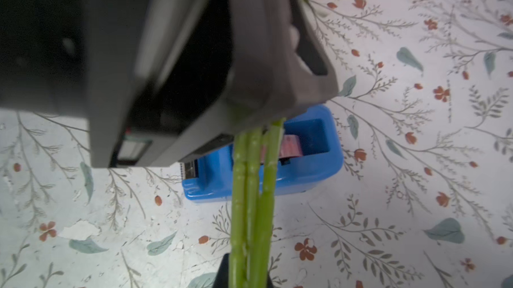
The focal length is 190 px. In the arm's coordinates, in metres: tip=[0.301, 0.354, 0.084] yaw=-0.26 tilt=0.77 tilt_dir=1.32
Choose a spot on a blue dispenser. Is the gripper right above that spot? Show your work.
Blue dispenser: pixel (311, 167)
Spot straight below the gripper: (243, 265)
Gap right in the picture ≈ 0.043 m
Gap up in the picture ≈ 0.052 m
Picture right, in the arm's axes = (cos(yaw), sin(yaw)) = (cos(-0.26), sin(-0.26)) = (0.966, -0.257)
Picture up, in the arm's axes = (-sin(yaw), cos(yaw)) = (0.257, 0.966)
Move = gap right · picture right + gap up · picture up = 0.043 · (0.966, -0.257) + 0.052 · (0.257, 0.966) = (0.055, 0.039) m
Goal = tip + move = (0.301, 0.354) + (0.055, 0.039) = (0.356, 0.393) m
Distance to move = √(0.055² + 0.039²) = 0.067 m
Lined up (within 0.02 m)? 0.067 ≥ 0.02, so no
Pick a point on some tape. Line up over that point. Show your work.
Tape: pixel (291, 145)
Spot straight below the gripper: (243, 265)
Gap right in the picture ≈ 0.031 m
Gap up in the picture ≈ 0.065 m
Picture right, in the arm's axes = (cos(yaw), sin(yaw)) = (cos(-0.26), sin(-0.26)) = (0.966, -0.257)
Picture up, in the arm's axes = (-sin(yaw), cos(yaw)) = (0.257, 0.966)
Move = gap right · picture right + gap up · picture up = 0.031 · (0.966, -0.257) + 0.065 · (0.257, 0.966) = (0.047, 0.055) m
Goal = tip + move = (0.301, 0.354) + (0.047, 0.055) = (0.348, 0.409) m
Distance to move = √(0.047² + 0.055²) = 0.072 m
Lined up to begin with (within 0.02 m)? 0.072 ≥ 0.02, so no
